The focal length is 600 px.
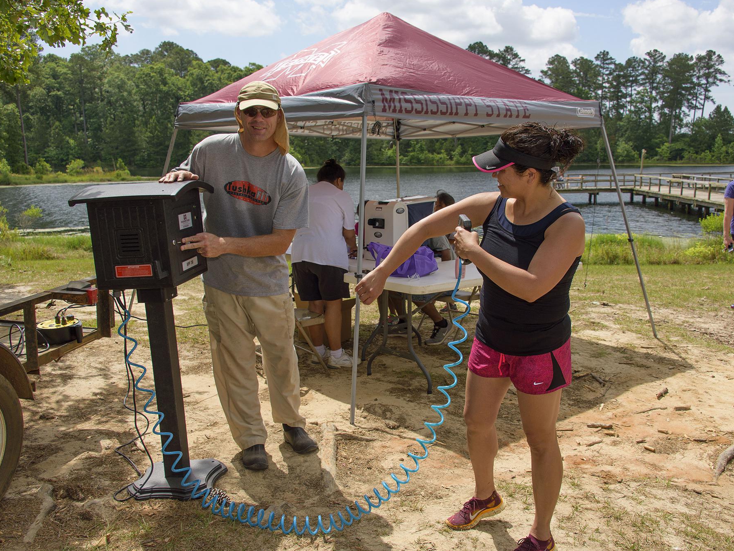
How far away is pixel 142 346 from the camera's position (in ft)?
17.8

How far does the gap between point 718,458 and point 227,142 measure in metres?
3.31

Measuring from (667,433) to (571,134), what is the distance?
250cm

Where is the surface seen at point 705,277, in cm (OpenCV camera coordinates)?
(562, 3, 998)

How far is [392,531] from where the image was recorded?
2742mm

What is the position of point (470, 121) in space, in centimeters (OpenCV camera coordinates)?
(82, -122, 473)

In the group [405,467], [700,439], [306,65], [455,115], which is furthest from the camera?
[306,65]

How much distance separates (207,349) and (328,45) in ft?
10.1

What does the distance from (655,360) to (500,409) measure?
1.88 m

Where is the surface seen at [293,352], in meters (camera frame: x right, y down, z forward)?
(-0.41, 0.43, 3.34)

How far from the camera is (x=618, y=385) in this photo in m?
4.79

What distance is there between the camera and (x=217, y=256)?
117 inches

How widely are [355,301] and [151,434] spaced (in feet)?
8.39

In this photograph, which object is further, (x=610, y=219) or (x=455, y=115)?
(x=610, y=219)

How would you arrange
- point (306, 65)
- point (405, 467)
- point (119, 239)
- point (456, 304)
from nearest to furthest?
point (119, 239) < point (405, 467) < point (306, 65) < point (456, 304)

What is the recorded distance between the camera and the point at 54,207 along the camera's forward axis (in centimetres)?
3505

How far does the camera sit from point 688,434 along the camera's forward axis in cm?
386

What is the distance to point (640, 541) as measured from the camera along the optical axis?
2677mm

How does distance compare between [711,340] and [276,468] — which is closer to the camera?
[276,468]

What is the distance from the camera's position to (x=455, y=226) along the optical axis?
2.54 metres

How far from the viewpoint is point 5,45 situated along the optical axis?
5.79 meters

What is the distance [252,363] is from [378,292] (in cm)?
104

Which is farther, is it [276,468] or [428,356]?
[428,356]
